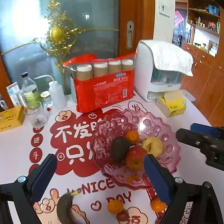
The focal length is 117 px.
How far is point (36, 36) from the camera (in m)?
0.356
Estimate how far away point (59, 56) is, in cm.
46.3
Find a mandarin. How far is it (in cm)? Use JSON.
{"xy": [132, 137], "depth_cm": 36.1}
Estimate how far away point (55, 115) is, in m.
0.491
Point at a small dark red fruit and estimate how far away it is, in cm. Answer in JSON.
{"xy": [122, 216], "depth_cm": 21.2}
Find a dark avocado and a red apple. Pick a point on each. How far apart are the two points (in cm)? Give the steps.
Dark avocado: at (118, 147), depth ≈ 31.9 cm
Red apple: at (134, 158), depth ≈ 29.1 cm
Offset across the image ≈ 4.9 cm
Depth offset = 31.9 - 29.1 = 2.8 cm
Total distance = √(offset across the image² + depth offset²) = √(4.9² + 2.8²) = 5.6 cm
